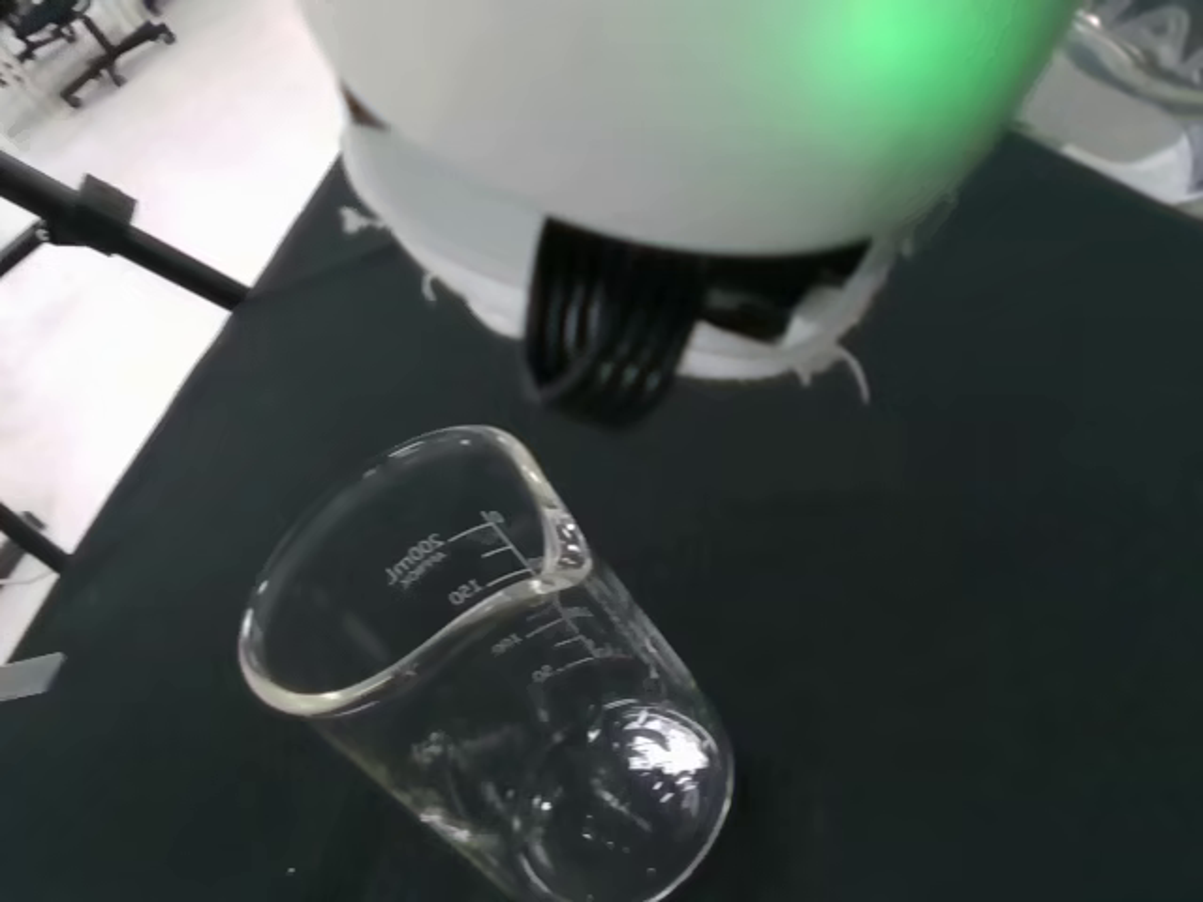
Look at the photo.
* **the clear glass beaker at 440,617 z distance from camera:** 268 mm
